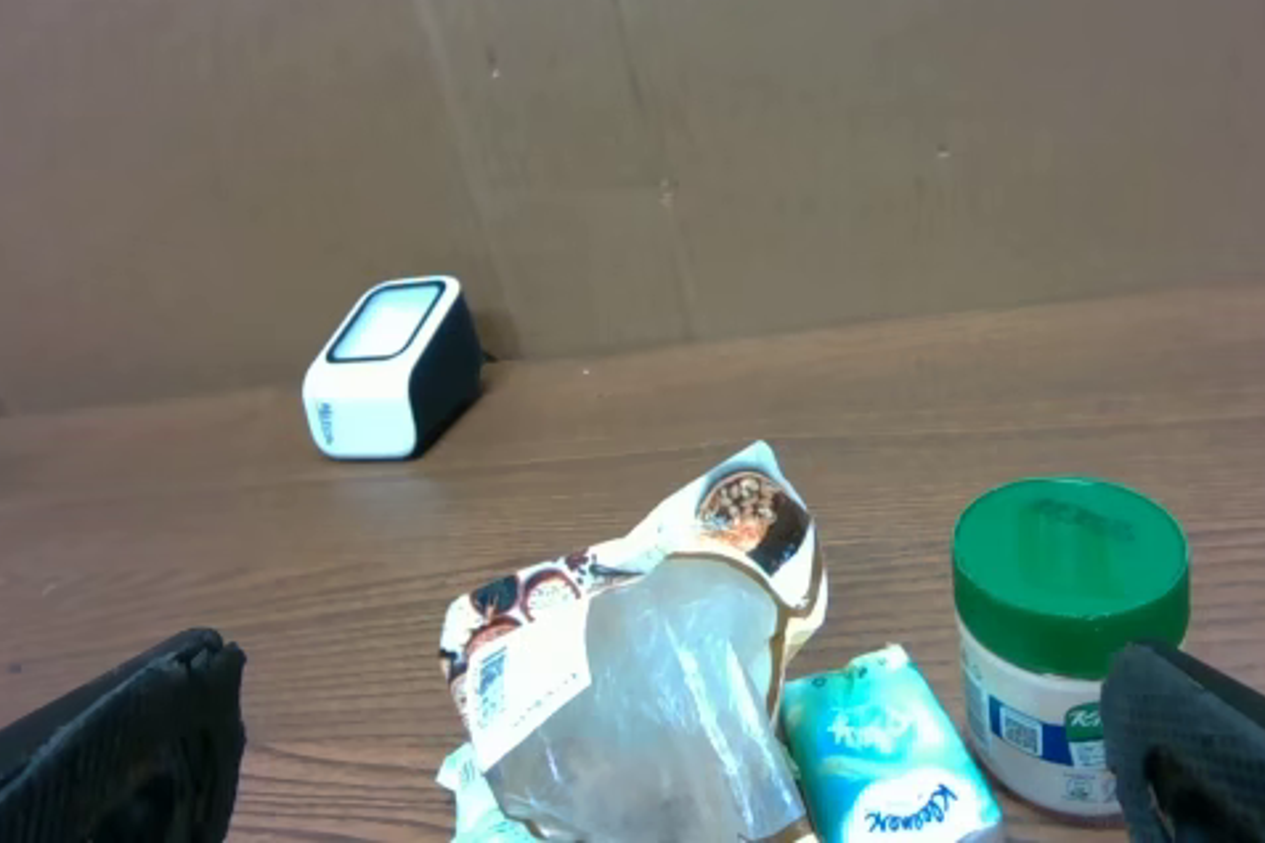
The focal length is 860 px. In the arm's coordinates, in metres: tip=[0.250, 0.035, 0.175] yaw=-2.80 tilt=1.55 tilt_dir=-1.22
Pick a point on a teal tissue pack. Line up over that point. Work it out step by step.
Teal tissue pack: at (887, 743)
Spot straight below the gripper: below the image
Offset right in the image ≈ 0.028 m
Offset up in the image ≈ 0.118 m
Image right, in the arm's axes = (cos(yaw), sin(yaw)) = (cos(-2.80), sin(-2.80)) = (-0.942, -0.335)
Image up, in the arm's axes = (-sin(yaw), cos(yaw)) = (0.335, -0.942)
Move = offset right × image right + offset up × image up = 0.028 × (-0.942, -0.335) + 0.118 × (0.335, -0.942) = (0.013, -0.121) m
Goal = tip + move = (0.250, 0.035) + (0.013, -0.121) = (0.263, -0.086) m
Distance to move = √(0.013² + (-0.121)²) = 0.122 m
Lined up already (within 0.02 m)? 0.122 ≥ 0.02, so no
